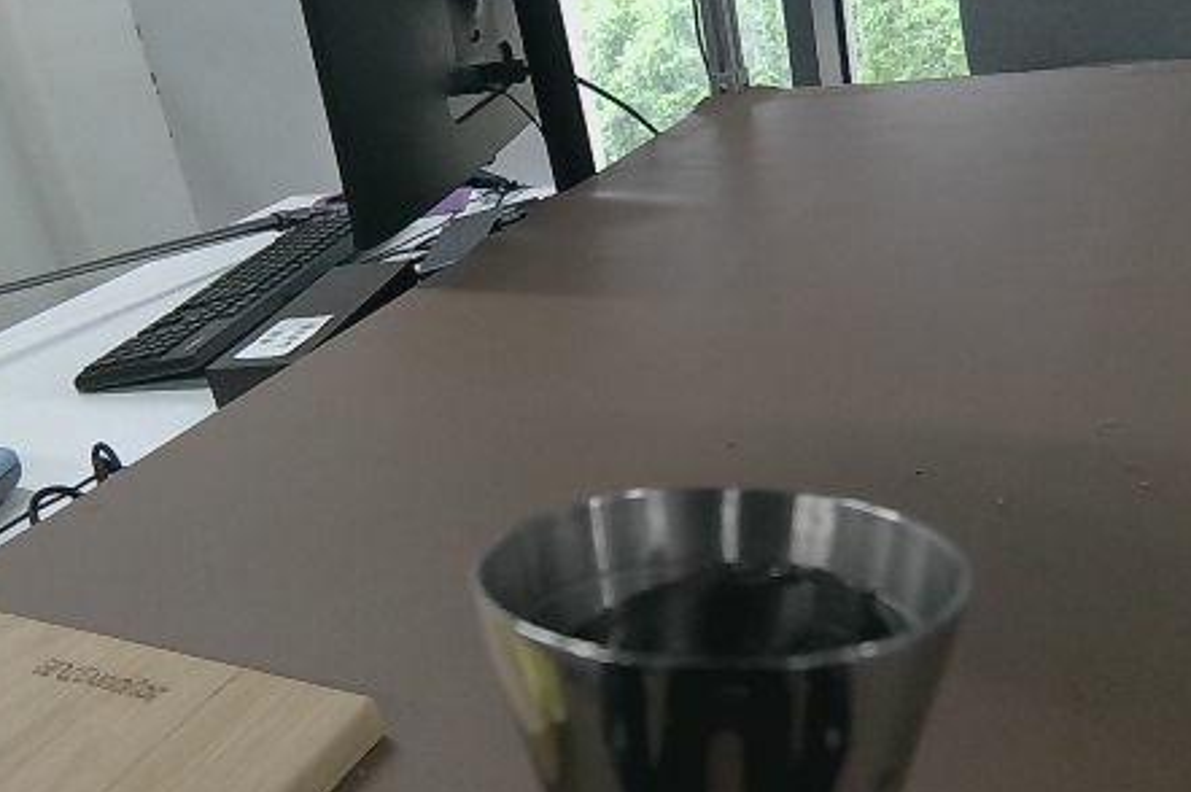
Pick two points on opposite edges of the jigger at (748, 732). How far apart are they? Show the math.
Actual size ~ 3.6 cm
Opposite edges: (516, 732), (922, 732)
Apparent size = 922 - 516 = 406 px
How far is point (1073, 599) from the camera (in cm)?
44.9
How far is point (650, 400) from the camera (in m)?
0.674
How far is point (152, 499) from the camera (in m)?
0.667
